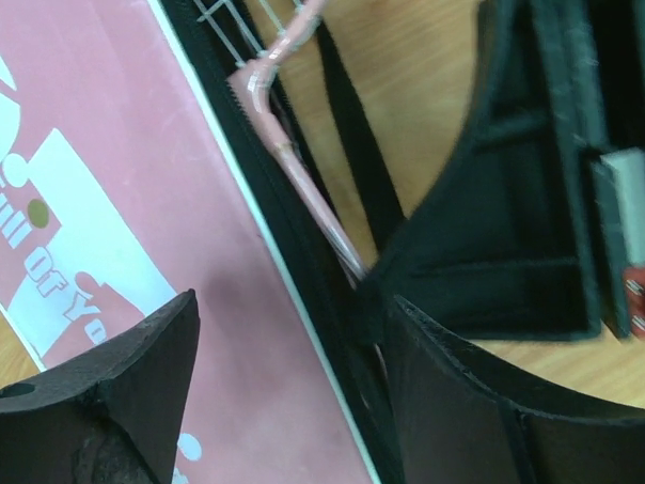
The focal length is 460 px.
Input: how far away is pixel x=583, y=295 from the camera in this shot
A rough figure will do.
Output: 0.13 metres
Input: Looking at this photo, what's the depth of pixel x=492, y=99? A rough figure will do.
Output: 0.12 metres
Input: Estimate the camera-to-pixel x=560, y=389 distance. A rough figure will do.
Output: 0.08 metres
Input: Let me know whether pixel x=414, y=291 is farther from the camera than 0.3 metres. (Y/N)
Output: N
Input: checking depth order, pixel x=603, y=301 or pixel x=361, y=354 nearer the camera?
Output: pixel x=603, y=301
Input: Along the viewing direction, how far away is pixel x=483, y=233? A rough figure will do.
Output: 0.14 metres
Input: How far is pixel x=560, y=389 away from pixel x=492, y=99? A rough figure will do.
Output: 0.08 metres
